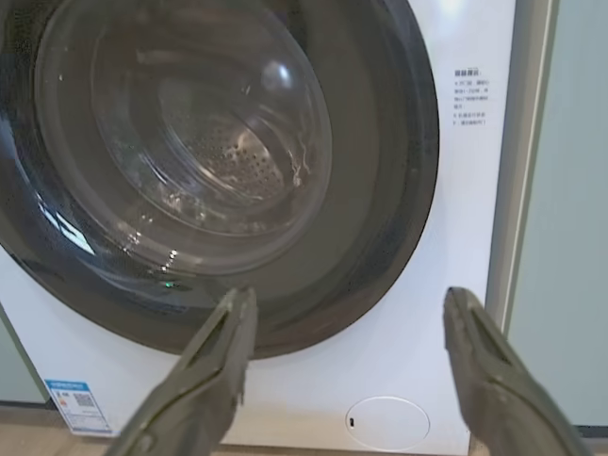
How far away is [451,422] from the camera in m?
0.61

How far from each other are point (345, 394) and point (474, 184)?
0.33 metres

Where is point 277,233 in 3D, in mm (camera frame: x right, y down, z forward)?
(-29, 5, 517)

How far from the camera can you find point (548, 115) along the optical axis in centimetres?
42.1

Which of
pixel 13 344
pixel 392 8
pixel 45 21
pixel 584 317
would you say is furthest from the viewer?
pixel 13 344

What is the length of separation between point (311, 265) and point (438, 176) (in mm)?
162

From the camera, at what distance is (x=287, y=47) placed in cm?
41.9

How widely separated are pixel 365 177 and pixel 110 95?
27.8 cm

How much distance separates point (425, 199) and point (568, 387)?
1.177 feet

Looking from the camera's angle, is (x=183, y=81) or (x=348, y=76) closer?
(x=348, y=76)

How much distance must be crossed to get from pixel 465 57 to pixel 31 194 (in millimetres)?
473

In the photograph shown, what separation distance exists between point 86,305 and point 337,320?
0.30m

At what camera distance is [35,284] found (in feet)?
1.99

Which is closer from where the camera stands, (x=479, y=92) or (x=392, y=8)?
(x=392, y=8)

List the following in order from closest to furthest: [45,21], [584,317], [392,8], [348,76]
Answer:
[392,8], [348,76], [45,21], [584,317]

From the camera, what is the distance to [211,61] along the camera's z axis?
0.46 metres

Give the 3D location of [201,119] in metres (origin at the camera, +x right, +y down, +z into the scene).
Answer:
(-0.106, -0.113, 0.490)

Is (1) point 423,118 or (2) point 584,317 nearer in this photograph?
(1) point 423,118

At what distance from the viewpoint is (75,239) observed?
1.812 ft

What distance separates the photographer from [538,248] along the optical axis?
0.48m

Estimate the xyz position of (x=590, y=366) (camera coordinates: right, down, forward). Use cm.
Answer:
(35.8, 17.5, 55.0)

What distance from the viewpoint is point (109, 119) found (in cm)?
50.8

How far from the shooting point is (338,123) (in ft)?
1.41
